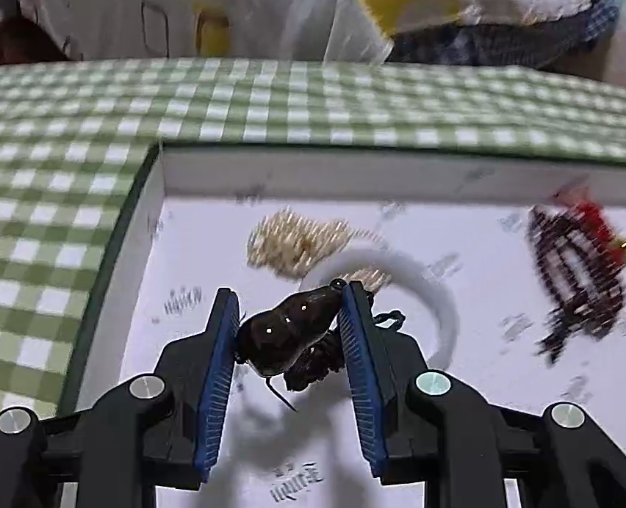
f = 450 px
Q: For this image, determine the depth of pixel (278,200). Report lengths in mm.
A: It's roughly 240 millimetres from the lens.
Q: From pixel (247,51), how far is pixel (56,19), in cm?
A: About 95.8 centimetres apart.
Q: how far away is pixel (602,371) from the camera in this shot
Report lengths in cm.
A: Roughly 17.7 centimetres.
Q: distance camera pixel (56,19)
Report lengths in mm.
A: 1056 millimetres, roughly.
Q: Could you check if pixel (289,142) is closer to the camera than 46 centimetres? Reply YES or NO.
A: YES
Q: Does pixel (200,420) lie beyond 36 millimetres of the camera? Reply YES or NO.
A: YES
